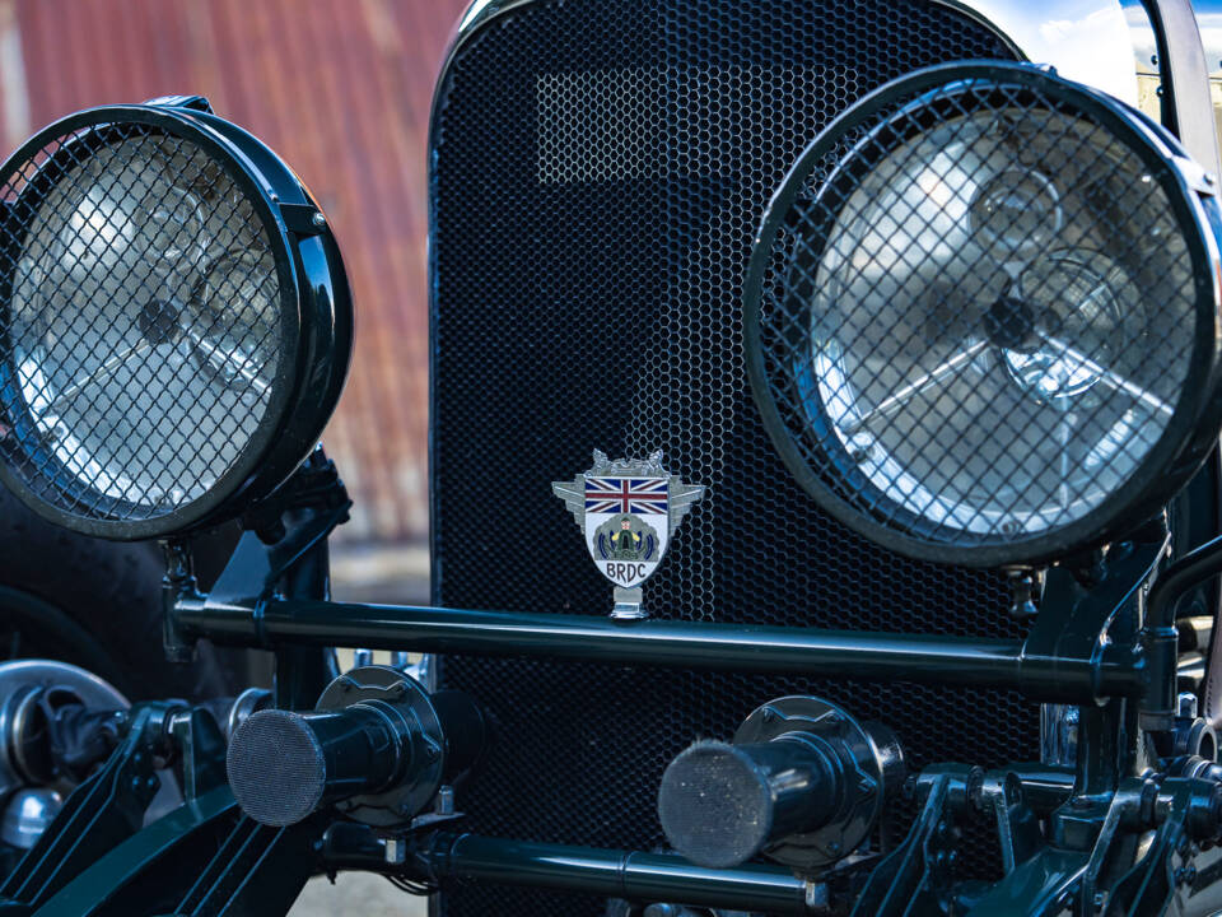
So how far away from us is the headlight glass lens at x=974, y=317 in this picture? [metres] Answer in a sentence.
It's about 1.56 meters away.
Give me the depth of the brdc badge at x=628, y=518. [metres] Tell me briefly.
About 1.82 meters from the camera.
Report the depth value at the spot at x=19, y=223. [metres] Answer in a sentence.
The camera is 1.82 meters from the spot at x=19, y=223.
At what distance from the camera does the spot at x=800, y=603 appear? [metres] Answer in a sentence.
I'd say 1.81 meters.
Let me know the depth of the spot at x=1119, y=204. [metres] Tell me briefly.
1.51 meters from the camera.
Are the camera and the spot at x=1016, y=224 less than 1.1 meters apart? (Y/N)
N
